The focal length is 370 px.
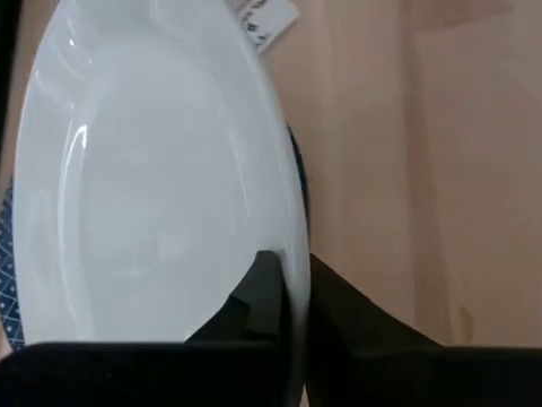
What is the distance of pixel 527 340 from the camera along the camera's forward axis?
15.7 centimetres

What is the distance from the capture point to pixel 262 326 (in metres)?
0.063

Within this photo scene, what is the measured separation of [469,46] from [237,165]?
5.50 inches

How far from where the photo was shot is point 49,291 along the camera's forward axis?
0.625 ft

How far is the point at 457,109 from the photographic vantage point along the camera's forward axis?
184mm

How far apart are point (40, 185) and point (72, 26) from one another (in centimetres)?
8.8

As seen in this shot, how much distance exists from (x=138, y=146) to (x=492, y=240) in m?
0.164

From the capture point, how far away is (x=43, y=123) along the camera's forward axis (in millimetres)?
185

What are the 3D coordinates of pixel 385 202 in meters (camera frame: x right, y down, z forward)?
(0.056, 0.000, 0.185)

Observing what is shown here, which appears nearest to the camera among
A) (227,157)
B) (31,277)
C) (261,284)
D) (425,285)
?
(261,284)

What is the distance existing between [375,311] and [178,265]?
99 mm

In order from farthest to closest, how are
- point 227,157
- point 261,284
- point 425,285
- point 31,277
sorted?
point 31,277 > point 425,285 > point 227,157 > point 261,284

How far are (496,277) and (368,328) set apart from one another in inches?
5.08

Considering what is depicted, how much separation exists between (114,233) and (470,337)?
16.9cm

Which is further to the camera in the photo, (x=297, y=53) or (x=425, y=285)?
(x=297, y=53)

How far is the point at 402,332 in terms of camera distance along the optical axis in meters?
0.063

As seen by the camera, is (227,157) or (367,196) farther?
(367,196)

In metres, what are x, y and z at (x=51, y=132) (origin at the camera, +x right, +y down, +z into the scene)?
(-0.118, -0.038, 0.187)

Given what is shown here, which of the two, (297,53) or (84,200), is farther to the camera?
(297,53)

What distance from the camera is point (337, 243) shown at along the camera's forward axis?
18.7 cm

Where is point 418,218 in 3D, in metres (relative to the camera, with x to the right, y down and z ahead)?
(0.069, 0.007, 0.179)

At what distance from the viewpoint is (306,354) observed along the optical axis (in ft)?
0.261

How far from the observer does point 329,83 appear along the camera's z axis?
206 mm
